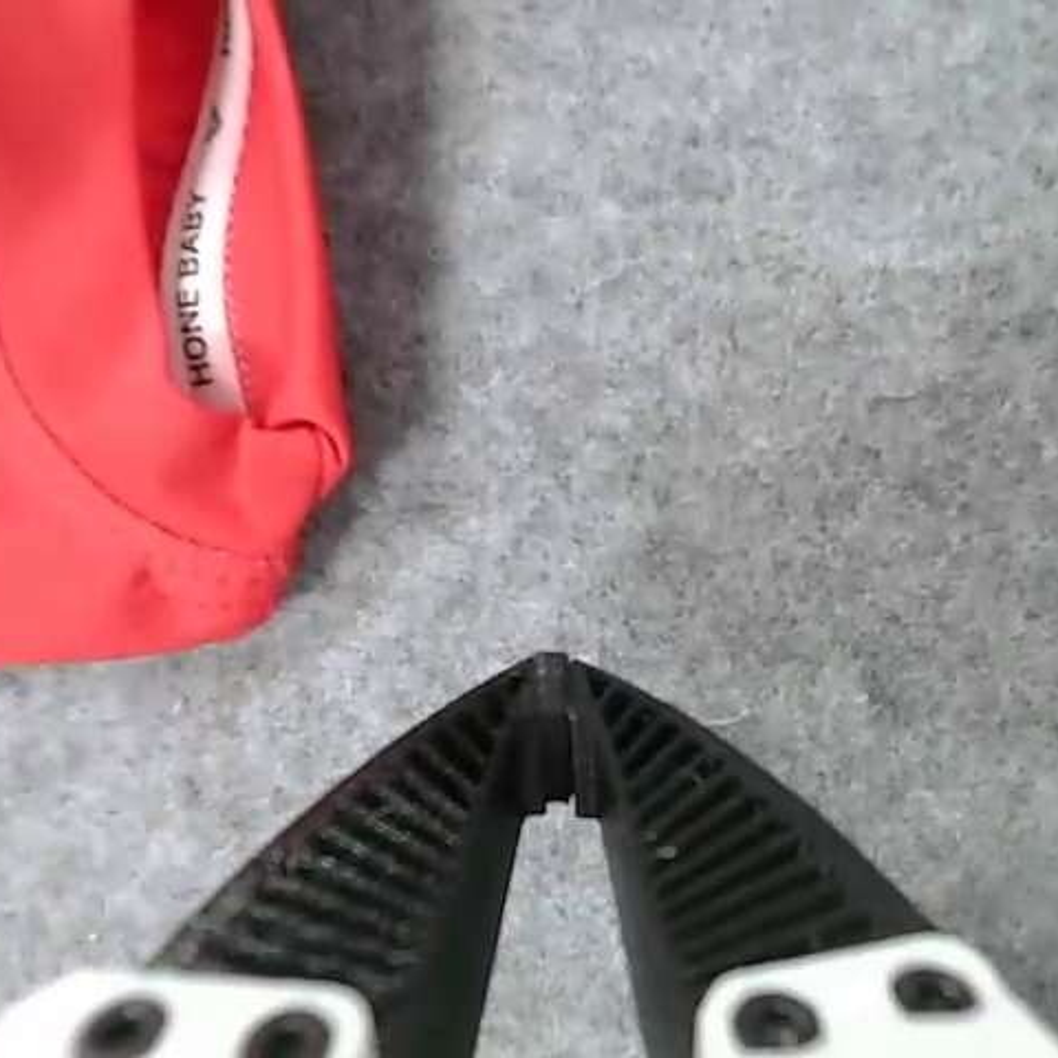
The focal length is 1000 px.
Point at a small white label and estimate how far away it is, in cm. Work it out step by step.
Location: (195, 243)
Edges: (201, 401), (209, 68)
Span in the image = √((209 - 201)² + (401 - 68)²) = 333 px
Physical span ≈ 4.4 cm
Distance from the camera = focal length × physical span / span in the image = 1000 × 4.4 / 333 = 13.2 cm
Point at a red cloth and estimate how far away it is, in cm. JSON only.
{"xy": [117, 519], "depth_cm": 13.0}
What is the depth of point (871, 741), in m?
0.147
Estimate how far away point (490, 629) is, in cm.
15.1
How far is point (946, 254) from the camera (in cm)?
14.3
